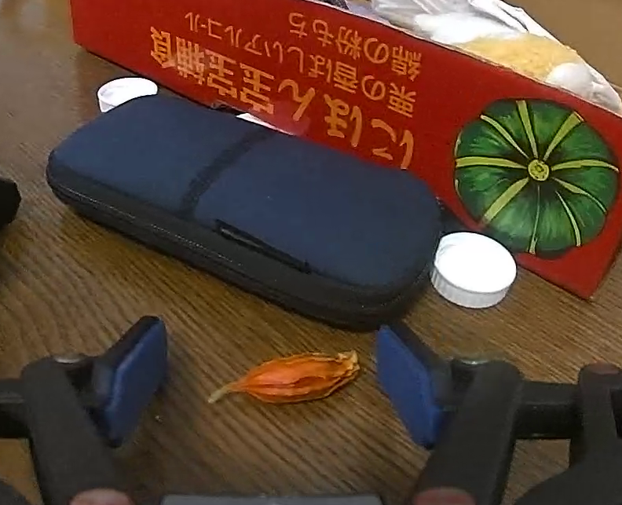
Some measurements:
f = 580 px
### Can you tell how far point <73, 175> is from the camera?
19.6cm.

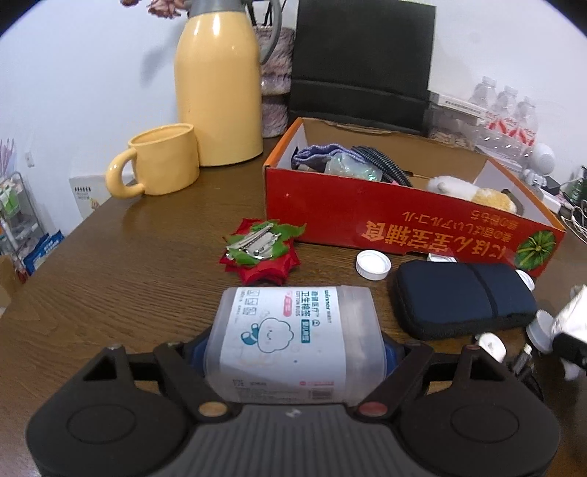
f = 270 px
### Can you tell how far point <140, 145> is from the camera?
27.6cm.

